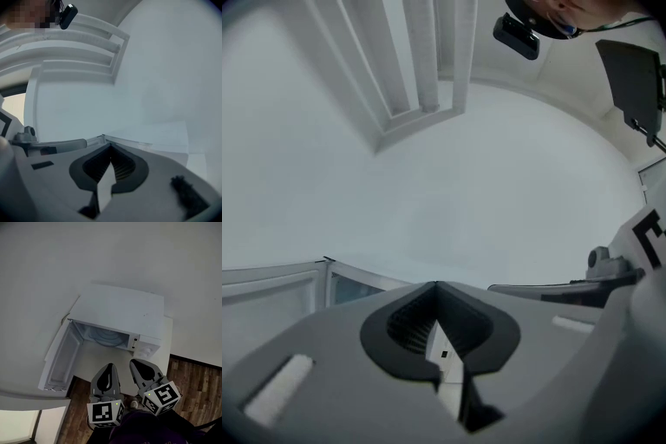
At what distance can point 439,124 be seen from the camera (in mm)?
733

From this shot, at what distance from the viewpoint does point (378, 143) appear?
2.326 ft

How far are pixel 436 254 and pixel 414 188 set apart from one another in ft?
1.146

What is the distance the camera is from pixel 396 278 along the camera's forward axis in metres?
0.250

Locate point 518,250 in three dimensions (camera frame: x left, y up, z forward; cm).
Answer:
(-37.3, -14.0, 59.8)

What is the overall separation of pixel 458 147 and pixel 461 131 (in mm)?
129

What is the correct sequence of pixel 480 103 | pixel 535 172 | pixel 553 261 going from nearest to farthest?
pixel 553 261, pixel 535 172, pixel 480 103

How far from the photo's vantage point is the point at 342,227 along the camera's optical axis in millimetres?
537

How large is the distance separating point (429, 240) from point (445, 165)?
0.406 m

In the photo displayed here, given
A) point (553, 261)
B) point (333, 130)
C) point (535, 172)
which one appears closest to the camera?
point (333, 130)

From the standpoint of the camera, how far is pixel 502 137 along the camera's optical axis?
71.6 cm

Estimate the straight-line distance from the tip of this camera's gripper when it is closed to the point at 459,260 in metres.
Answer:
0.503

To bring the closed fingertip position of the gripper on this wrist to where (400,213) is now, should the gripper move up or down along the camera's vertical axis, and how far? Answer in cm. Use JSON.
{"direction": "up", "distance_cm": 9.7}

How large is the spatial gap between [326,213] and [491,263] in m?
0.770

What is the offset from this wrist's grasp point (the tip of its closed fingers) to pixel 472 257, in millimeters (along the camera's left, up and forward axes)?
(-129, -112, 483)

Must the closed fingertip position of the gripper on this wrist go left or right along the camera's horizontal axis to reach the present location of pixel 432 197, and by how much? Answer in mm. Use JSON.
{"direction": "left", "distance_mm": 61}

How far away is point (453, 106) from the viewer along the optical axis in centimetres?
71.6

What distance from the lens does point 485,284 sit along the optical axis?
1.876 ft

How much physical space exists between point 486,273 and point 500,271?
70 millimetres

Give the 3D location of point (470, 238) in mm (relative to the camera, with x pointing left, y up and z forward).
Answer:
(-125, -80, 609)

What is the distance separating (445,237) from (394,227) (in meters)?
0.256

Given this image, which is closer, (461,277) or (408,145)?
(461,277)

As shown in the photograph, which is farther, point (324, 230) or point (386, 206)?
point (386, 206)

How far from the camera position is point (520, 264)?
58.6 cm

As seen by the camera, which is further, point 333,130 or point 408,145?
point 408,145

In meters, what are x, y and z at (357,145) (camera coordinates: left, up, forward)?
(0.443, 0.395, 0.540)

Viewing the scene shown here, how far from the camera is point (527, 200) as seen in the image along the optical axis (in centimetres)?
64.1
